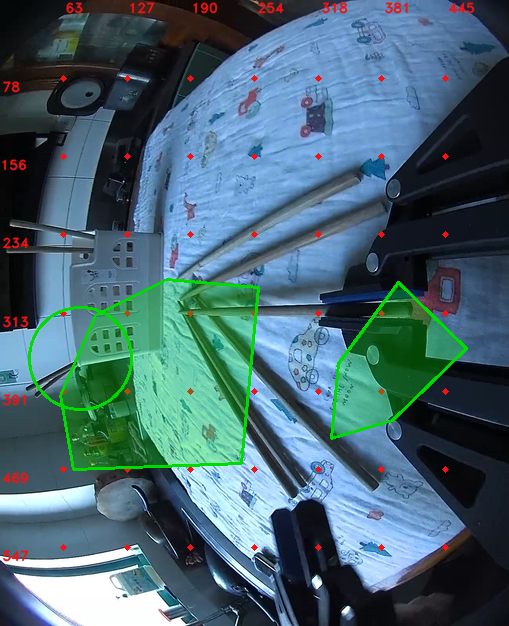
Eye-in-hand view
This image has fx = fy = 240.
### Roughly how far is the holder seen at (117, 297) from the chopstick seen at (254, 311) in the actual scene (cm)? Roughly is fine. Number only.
23

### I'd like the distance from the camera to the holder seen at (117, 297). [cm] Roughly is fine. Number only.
29

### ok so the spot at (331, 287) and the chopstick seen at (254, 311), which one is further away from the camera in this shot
chopstick seen at (254, 311)

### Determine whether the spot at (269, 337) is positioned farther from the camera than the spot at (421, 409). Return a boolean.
True

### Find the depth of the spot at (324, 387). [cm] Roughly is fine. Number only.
15

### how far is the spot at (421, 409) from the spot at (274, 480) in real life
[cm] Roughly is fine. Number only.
19

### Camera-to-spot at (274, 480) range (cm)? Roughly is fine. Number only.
19

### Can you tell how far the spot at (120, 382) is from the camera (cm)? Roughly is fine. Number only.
84

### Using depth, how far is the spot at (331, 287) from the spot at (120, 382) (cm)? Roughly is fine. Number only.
100

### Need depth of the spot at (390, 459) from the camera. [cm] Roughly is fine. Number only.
11

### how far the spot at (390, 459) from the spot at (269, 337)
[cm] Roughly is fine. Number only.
12

